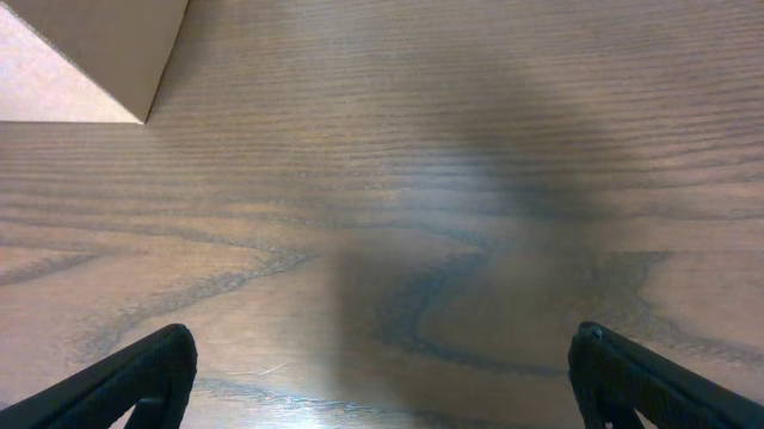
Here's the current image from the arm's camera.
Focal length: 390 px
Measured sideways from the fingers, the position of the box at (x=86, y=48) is 14.1 centimeters left.
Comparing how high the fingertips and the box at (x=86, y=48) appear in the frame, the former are lower.
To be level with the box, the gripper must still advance 12.8 centimeters.
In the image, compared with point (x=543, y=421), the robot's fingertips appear higher.
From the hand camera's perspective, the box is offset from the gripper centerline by 6.7 centimeters up.
